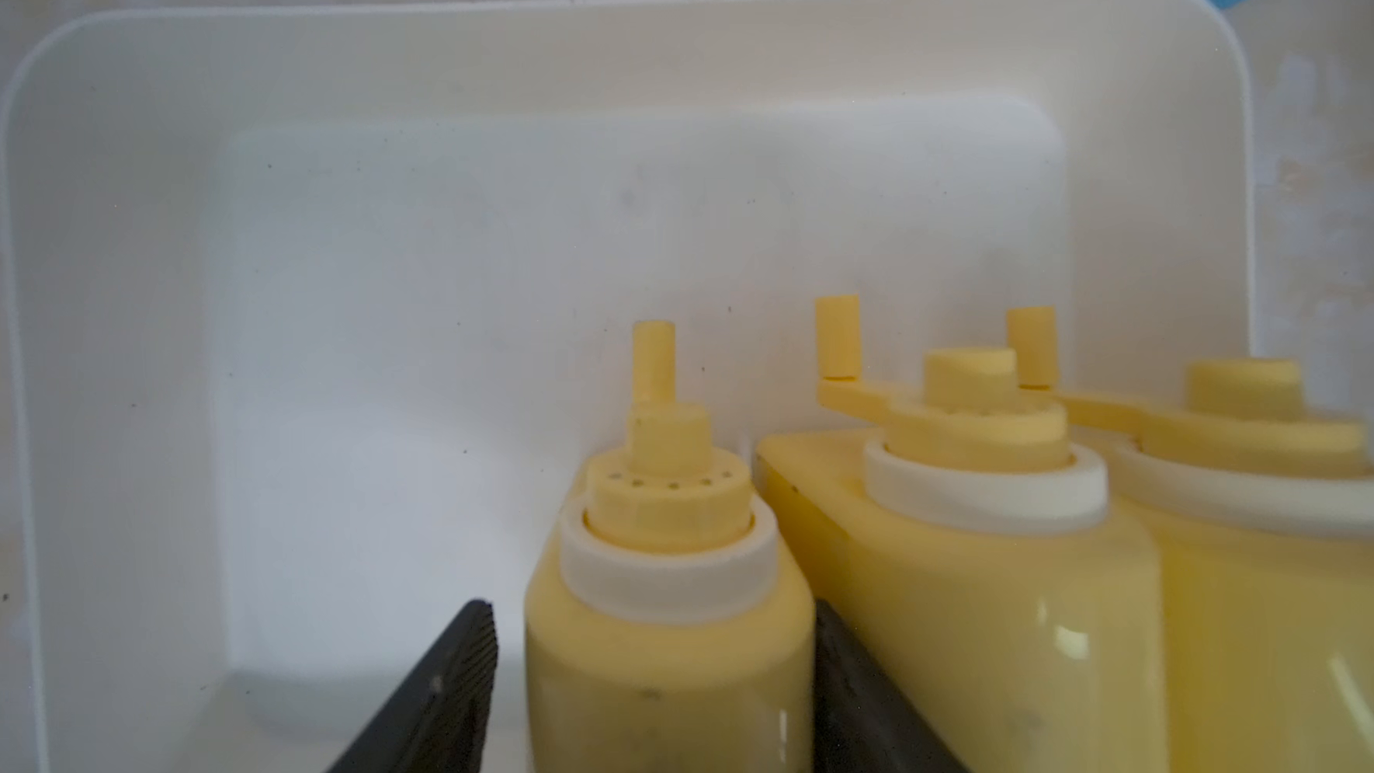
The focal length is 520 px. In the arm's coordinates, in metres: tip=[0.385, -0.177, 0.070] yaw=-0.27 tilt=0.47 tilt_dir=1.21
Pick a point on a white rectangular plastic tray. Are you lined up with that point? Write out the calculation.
White rectangular plastic tray: pixel (352, 225)
Going straight down, the gripper lands at: (649, 631)
Error right in the image ≈ -0.082 m
Error up in the image ≈ 0.081 m
Image right, in the arm's axes = (cos(yaw), sin(yaw)) = (cos(-0.27), sin(-0.27)) = (0.964, -0.267)
Image up, in the arm's axes = (-sin(yaw), cos(yaw)) = (0.267, 0.964)
Move = error right × image right + error up × image up = -0.082 × (0.964, -0.267) + 0.081 × (0.267, 0.964) = (-0.057, 0.100) m
Target = tip + move = (0.385, -0.177) + (-0.057, 0.100) = (0.328, -0.077) m
Distance to move = √((-0.057)² + 0.100²) = 0.115 m
Lined up (within 0.02 m)? 0.115 ≥ 0.02, so no
